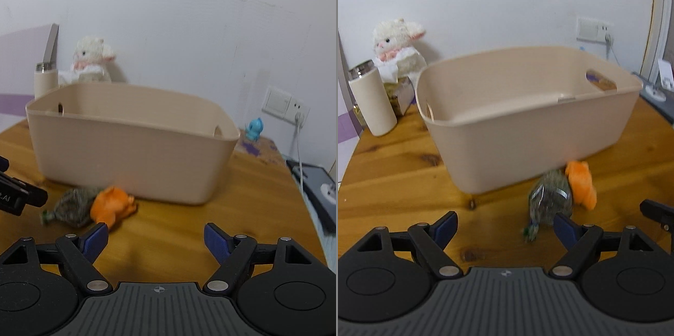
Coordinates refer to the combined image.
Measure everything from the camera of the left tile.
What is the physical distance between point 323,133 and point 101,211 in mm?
779

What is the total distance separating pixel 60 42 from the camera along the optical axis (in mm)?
602

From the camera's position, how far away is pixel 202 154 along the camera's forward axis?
23.6cm

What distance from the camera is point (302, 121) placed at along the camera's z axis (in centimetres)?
57.7

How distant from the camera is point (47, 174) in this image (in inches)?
10.35

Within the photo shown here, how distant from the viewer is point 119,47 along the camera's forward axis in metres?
0.60

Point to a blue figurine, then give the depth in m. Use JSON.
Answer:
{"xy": [254, 128], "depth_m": 0.577}

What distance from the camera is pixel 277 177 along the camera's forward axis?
43.3cm

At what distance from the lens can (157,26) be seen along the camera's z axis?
0.54 meters

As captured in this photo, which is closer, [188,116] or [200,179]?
[200,179]

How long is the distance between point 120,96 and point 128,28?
1.188 feet

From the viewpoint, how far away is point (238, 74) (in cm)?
57.8

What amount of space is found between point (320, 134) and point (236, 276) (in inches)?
30.96

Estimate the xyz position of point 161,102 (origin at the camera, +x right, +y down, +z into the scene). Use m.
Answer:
(-0.012, -0.131, 0.395)

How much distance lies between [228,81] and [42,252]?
0.66 metres

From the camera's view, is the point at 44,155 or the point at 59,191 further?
the point at 59,191

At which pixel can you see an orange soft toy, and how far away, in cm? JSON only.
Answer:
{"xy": [113, 204], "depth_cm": 22.9}

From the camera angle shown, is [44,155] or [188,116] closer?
[44,155]

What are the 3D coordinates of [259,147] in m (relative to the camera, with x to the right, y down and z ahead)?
(0.274, -0.065, 0.565)

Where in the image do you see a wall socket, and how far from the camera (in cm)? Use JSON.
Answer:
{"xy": [285, 104], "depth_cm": 58.3}
